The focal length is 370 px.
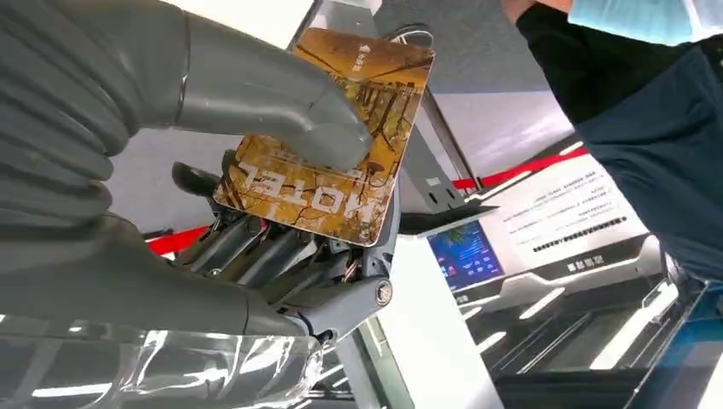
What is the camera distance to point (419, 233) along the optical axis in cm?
98.1

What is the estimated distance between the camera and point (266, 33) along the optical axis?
1.648 feet

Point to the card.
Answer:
(339, 192)

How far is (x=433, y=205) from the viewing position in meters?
1.056
